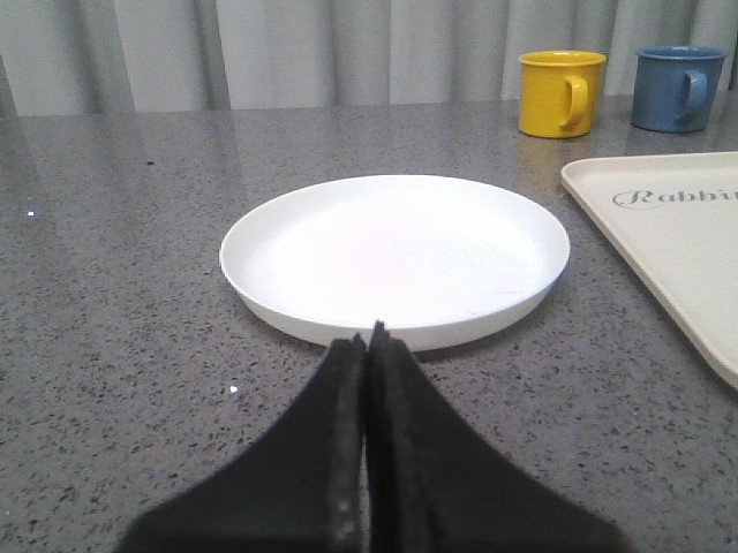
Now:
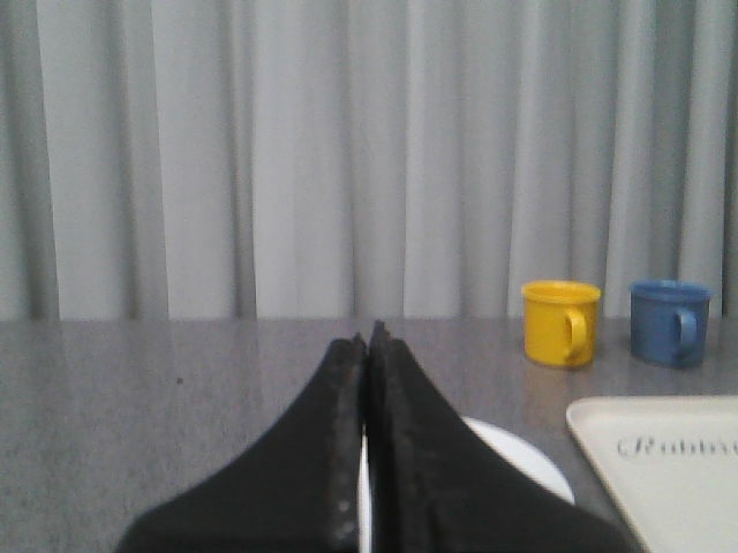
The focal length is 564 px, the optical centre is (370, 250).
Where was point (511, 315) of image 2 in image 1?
[505, 96]
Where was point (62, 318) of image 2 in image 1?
[20, 114]
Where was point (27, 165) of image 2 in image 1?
out of view
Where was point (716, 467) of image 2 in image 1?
[717, 210]
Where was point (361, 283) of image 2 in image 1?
[342, 68]
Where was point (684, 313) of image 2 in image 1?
[695, 75]
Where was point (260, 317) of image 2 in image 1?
[233, 107]
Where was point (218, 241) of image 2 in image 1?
[178, 19]
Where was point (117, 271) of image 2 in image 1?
[69, 58]
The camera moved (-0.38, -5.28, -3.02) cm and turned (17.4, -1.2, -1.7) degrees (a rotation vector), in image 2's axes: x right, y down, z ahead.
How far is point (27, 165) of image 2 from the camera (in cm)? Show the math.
In image 1: out of view, so can't triangulate
Depth by eye ~ 76.2 cm
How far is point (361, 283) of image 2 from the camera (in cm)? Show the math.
In image 1: (342, 68)
Lens distortion: small
With the camera's turn undone = (342, 68) rotated by (-17.4, 1.2, 1.7) degrees = (358, 245)
Disparity in y = 245 - 283 = -38 px
Pixels from centre = 245 - 250 = -5 px
Depth = (focal length * move down - pixels from centre * move ahead) / disparity = (564 * (-5.28) - (-5) * (-3.02)) / (-38) = (-2977.92 - 15.1) / (-38) = -2993.02 / (-38) = 78.8 cm
